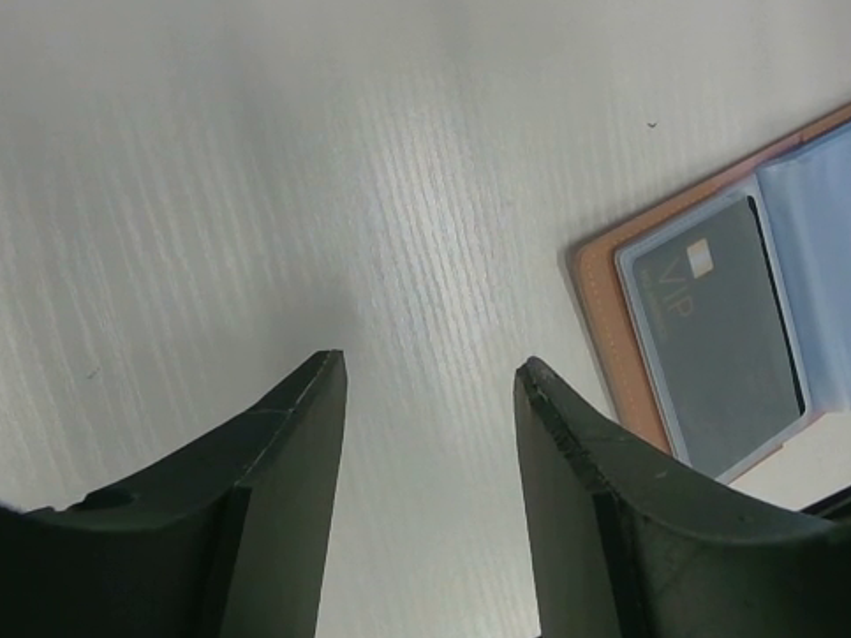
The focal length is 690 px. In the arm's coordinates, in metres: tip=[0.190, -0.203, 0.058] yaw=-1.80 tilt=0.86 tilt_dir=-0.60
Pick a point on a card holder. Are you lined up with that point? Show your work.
Card holder: at (844, 205)
Where the gripper would land if lowered straight down: (364, 343)
Gap right in the image ≈ 0.173 m
Gap up in the image ≈ 0.038 m
Image right, in the arm's axes = (cos(yaw), sin(yaw)) = (cos(-1.80), sin(-1.80)) = (-0.227, -0.974)
Image up, in the arm's axes = (-sin(yaw), cos(yaw)) = (0.974, -0.227)
Move = gap right × image right + gap up × image up = 0.173 × (-0.227, -0.974) + 0.038 × (0.974, -0.227) = (-0.002, -0.177) m
Target = tip + move = (0.190, -0.203) + (-0.002, -0.177) = (0.188, -0.380) m
Length of the move = √((-0.002)² + (-0.177)²) = 0.177 m
Lined up (within 0.02 m)? 0.177 ≥ 0.02, so no
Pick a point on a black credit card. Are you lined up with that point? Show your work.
Black credit card: at (716, 330)
Where the gripper would land if lowered straight down: (364, 343)
Gap right in the image ≈ 0.118 m
Gap up in the image ≈ -0.003 m
Image right, in the arm's axes = (cos(yaw), sin(yaw)) = (cos(-1.80), sin(-1.80)) = (-0.227, -0.974)
Image up, in the arm's axes = (-sin(yaw), cos(yaw)) = (0.974, -0.227)
Move = gap right × image right + gap up × image up = 0.118 × (-0.227, -0.974) + (-0.003) × (0.974, -0.227) = (-0.030, -0.114) m
Target = tip + move = (0.190, -0.203) + (-0.030, -0.114) = (0.160, -0.317) m
Length of the move = √((-0.030)² + (-0.114)²) = 0.118 m
Lined up (within 0.02 m)? 0.118 ≥ 0.02, so no
